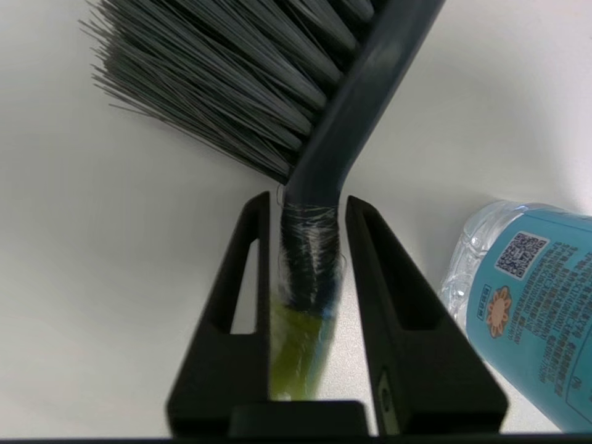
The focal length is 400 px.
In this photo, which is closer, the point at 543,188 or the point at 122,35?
the point at 122,35

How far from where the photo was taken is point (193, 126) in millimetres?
122

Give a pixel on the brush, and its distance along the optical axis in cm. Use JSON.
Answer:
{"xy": [313, 123], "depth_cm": 11.7}

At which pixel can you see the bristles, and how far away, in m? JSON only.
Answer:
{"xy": [227, 74], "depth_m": 0.111}

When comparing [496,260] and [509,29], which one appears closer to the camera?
[496,260]

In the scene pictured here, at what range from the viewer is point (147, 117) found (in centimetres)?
14.0

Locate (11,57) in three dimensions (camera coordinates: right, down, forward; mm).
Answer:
(-98, -57, 132)

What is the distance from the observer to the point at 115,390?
0.15m

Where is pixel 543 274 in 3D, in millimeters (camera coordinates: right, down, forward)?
(61, 13, 99)

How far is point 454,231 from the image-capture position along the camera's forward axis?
15.7cm

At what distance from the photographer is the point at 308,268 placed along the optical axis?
115mm

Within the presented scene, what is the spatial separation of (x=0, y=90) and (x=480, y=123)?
173 mm

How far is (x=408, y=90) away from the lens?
14.8 centimetres

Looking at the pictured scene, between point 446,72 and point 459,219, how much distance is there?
0.06m

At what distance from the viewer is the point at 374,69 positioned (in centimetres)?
10.7

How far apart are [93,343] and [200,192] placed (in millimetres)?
72

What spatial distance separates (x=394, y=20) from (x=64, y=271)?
0.14m

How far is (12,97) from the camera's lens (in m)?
0.13

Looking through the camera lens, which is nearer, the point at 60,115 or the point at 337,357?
the point at 60,115
